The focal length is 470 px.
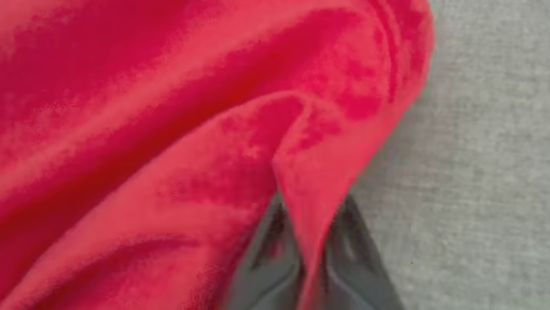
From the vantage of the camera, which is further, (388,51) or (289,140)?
(388,51)

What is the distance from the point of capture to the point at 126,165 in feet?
0.354

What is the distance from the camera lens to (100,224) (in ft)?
0.317

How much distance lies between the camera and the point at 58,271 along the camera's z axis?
0.092m

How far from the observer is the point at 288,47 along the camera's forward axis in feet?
0.407

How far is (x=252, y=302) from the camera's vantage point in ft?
0.230

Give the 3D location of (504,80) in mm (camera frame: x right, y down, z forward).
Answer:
(60, -20, 117)

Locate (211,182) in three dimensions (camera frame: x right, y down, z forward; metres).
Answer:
(-0.014, 0.006, 0.100)

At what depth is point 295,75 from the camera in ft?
0.406

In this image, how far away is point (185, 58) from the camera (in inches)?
4.95

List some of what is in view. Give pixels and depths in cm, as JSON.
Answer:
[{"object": "red jersey", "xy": [91, 122], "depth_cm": 11.1}]

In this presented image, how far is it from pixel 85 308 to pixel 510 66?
4.60 inches

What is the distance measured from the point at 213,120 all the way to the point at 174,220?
0.079ft

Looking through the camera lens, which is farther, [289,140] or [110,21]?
[110,21]

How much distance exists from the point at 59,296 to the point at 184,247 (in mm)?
26

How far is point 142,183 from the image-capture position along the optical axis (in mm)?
100
